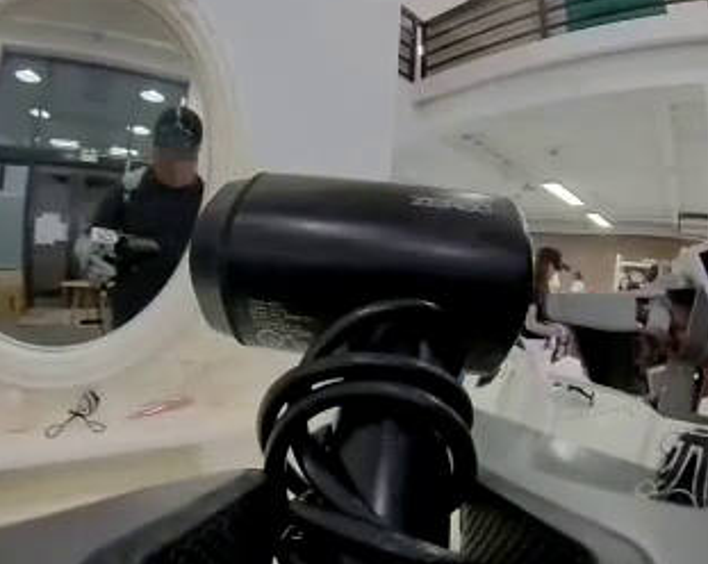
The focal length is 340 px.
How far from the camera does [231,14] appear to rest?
53.1 centimetres

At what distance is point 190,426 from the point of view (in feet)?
1.455

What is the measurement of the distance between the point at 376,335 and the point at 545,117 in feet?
10.617

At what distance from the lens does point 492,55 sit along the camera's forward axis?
8.046 feet

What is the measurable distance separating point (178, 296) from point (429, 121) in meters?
3.147

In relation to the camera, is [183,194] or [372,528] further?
[183,194]

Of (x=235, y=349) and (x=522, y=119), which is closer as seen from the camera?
(x=235, y=349)

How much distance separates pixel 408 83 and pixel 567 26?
5.022ft

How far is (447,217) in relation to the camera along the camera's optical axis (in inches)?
4.77

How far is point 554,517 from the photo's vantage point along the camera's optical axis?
2.53 inches

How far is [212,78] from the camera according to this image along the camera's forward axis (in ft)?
1.654

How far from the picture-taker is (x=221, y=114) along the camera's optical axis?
1.738ft

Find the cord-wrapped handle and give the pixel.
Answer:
(369,496)

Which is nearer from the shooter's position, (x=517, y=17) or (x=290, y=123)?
(x=290, y=123)

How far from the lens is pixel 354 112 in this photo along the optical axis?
0.752 m

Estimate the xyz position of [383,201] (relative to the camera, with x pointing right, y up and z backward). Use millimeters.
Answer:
(11, 30, -125)

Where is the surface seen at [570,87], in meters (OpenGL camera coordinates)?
(1.568, 1.442, -2.068)

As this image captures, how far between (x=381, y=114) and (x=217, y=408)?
748 mm
